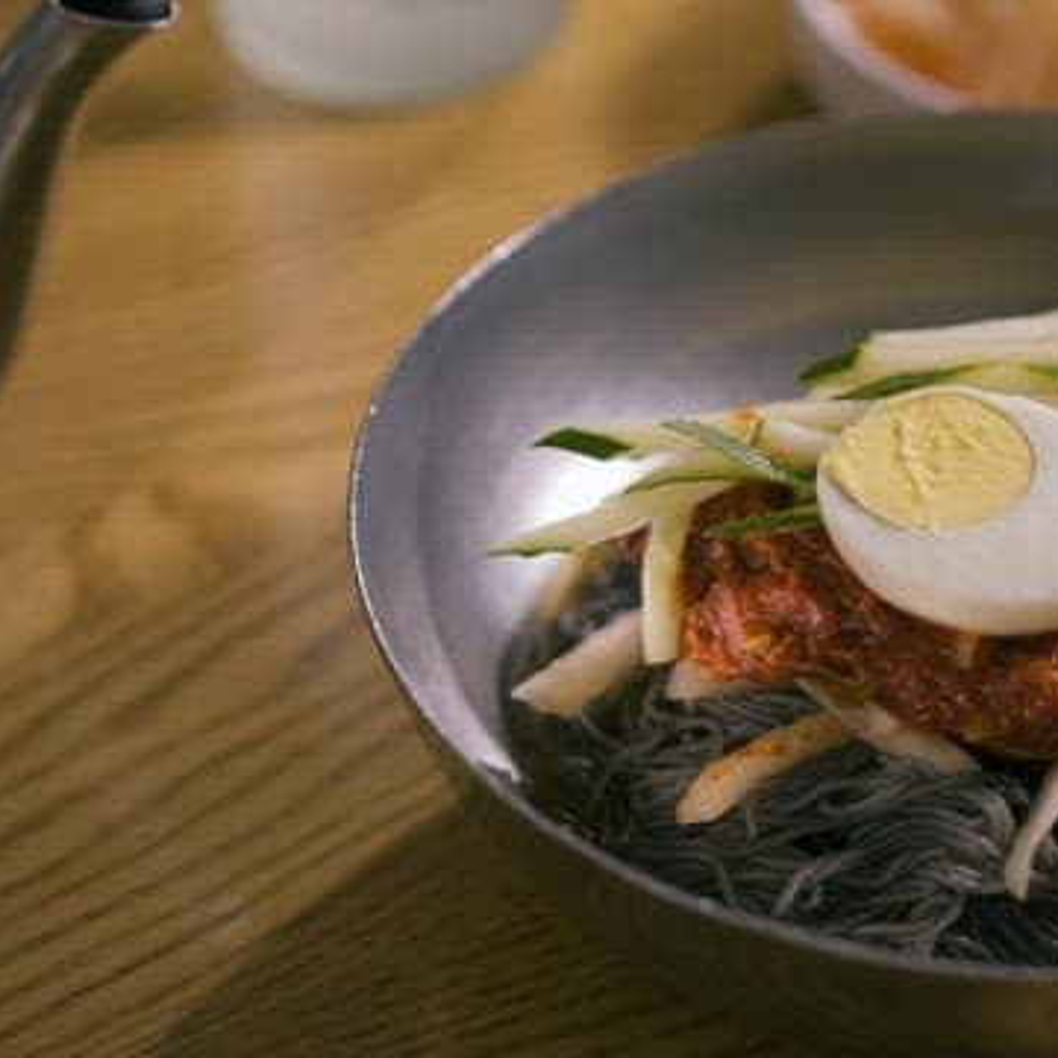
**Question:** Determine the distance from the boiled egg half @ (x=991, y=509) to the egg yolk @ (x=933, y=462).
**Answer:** 0.5 inches

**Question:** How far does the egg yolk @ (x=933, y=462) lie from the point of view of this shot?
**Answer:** 22.7 inches

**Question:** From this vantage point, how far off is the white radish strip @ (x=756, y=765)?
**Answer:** 22.5 inches

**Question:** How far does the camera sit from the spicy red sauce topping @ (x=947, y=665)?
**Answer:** 22.2 inches

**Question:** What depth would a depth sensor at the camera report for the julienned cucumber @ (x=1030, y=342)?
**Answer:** 24.0 inches

